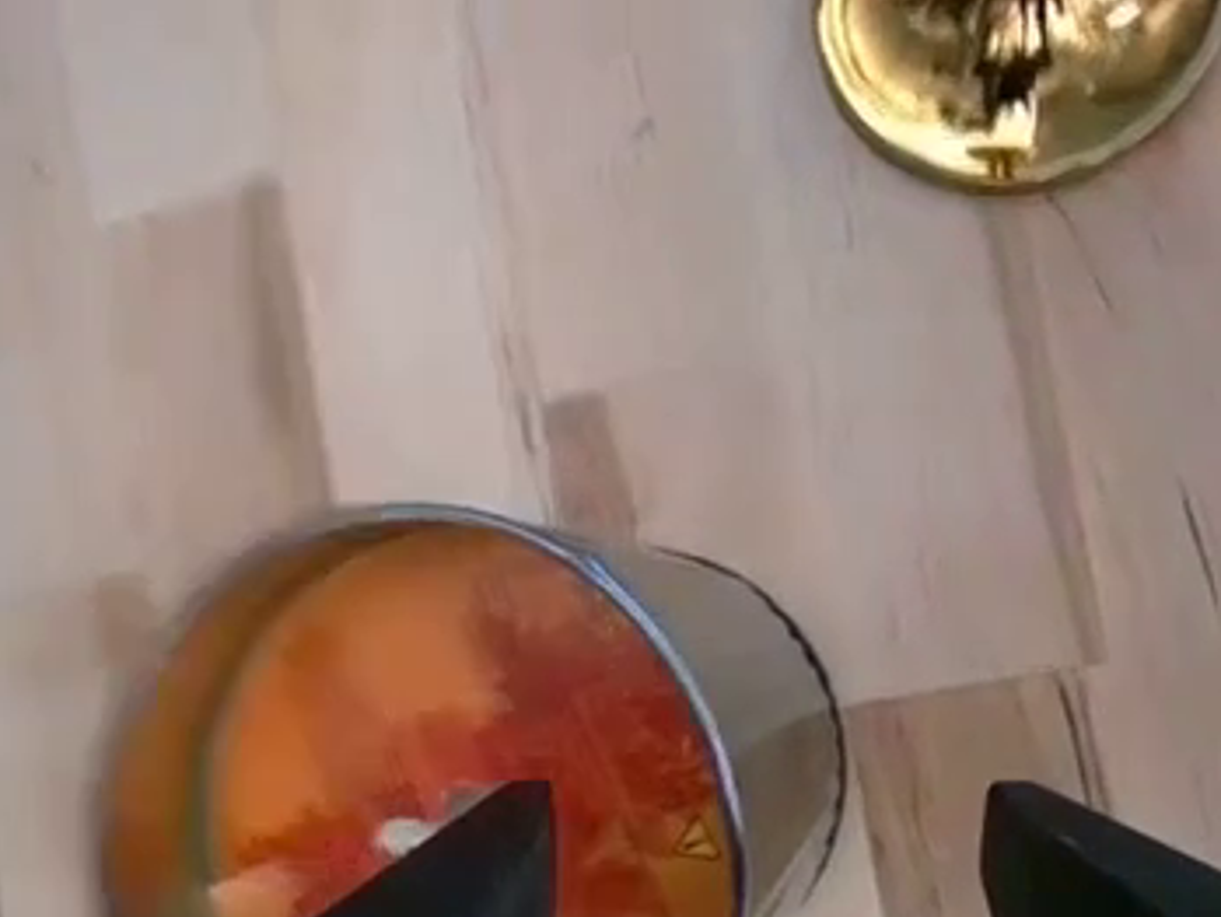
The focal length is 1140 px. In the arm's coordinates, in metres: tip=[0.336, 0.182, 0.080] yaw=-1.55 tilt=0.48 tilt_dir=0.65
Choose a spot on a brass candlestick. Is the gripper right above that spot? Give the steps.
Brass candlestick: pixel (998, 89)
Going straight down, the gripper lands at: (898, 748)
Error right in the picture ~ 0.017 m
Error up in the picture ~ 0.105 m
Picture right, in the arm's axes = (cos(yaw), sin(yaw)) = (cos(-1.55), sin(-1.55)) = (0.021, -1.000)
Picture up, in the arm's axes = (-sin(yaw), cos(yaw)) = (1.000, 0.021)
Move = error right * picture right + error up * picture up = 0.017 * (0.021, -1.000) + 0.105 * (1.000, 0.021) = (0.105, -0.015) m
New position = tip + move = (0.336, 0.182) + (0.105, -0.015) = (0.441, 0.167) m
Length of the move = sqrt(0.105**2 + (-0.015)**2) = 0.106 m
Lined up (within 0.02 m)? 0.106 >= 0.02, so no
